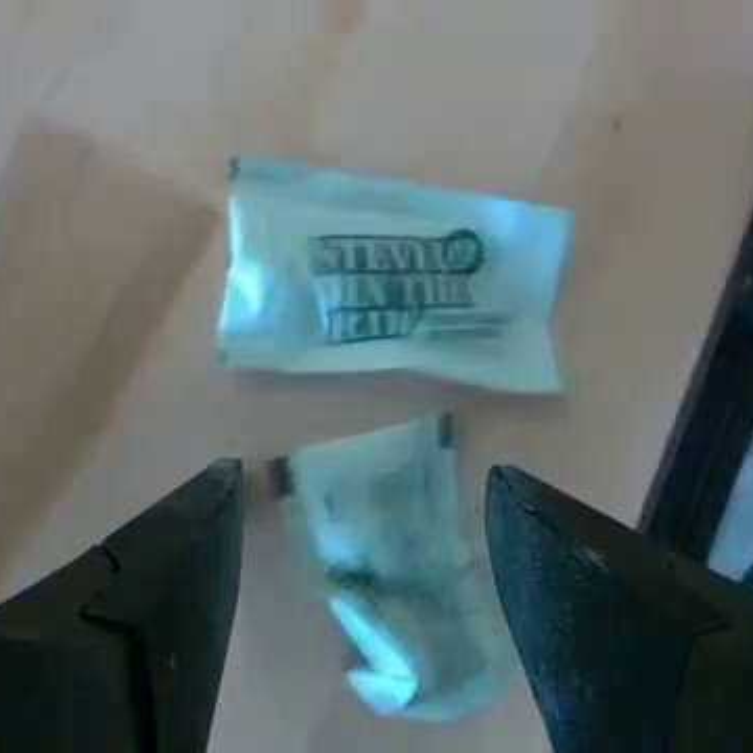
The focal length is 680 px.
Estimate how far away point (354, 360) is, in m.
0.114
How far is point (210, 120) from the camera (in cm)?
10.5
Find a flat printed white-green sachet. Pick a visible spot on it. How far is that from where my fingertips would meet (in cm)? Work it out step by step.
Where the fingertips would meet: pixel (375, 500), depth ≈ 11.0 cm
Flat printed white-green sachet: pixel (396, 281), depth ≈ 11.4 cm
Forward = object depth − fingertip depth = 11.4 − 11.0 = 0.4 cm
Right of the fingertips ≈ 0.4 cm
Down from the fingertips ≈ -3.6 cm
Total distance = √(forward² + right² + down²) = √(0.4² + 0.4² + (-3.6)²) = 3.6 cm
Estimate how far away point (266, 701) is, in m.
0.115
